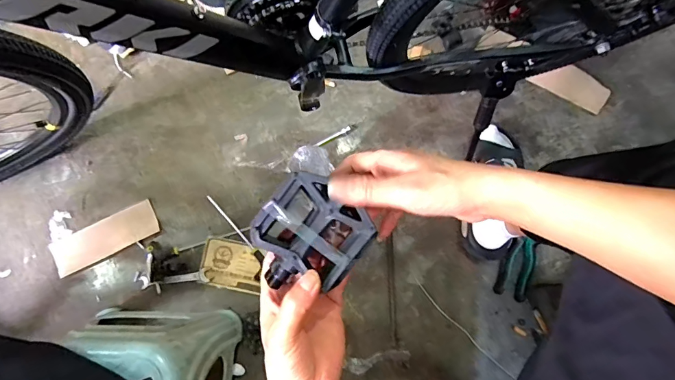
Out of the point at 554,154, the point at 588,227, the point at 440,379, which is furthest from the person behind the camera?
the point at 554,154

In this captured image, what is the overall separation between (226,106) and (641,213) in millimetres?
758

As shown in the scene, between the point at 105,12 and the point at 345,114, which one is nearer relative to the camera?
the point at 105,12

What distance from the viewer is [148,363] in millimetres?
532

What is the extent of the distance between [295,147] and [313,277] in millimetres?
532

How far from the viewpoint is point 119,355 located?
529 millimetres

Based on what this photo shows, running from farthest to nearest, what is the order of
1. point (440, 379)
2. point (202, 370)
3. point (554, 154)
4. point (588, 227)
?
point (554, 154)
point (440, 379)
point (202, 370)
point (588, 227)

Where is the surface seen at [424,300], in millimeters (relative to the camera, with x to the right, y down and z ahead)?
(171, 216, 777)

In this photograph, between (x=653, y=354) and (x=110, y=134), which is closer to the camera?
(x=653, y=354)

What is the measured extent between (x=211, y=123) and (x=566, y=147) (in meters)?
0.762

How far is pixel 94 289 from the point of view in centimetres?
76.6

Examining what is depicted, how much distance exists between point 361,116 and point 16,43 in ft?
1.934

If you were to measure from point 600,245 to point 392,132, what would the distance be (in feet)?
1.934

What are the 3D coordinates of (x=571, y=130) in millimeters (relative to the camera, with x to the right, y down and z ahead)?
(515, -130, 875)

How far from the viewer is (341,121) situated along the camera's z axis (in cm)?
86.9

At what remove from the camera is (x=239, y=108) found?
0.855 meters

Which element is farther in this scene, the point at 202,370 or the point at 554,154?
the point at 554,154

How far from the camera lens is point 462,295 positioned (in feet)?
2.587

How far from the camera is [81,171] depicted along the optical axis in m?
0.829

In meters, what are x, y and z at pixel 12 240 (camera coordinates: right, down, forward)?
(-0.640, 0.099, 0.783)

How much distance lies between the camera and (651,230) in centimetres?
28.2

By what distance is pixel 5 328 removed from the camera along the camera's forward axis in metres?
0.747

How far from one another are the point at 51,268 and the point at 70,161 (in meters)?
0.219
